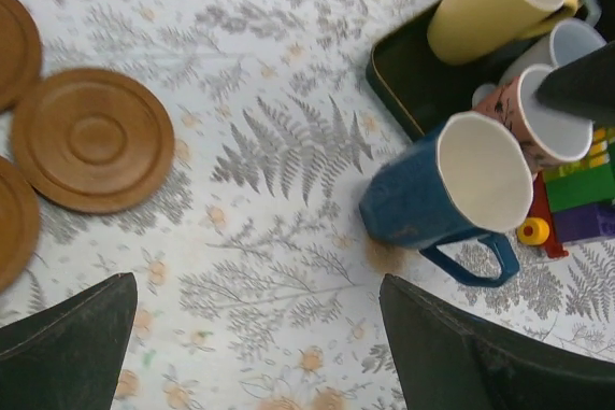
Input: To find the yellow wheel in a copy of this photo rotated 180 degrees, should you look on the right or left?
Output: Left
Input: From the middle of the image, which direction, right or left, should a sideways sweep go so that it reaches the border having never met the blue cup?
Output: Left
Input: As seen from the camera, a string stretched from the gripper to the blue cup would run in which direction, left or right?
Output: Right
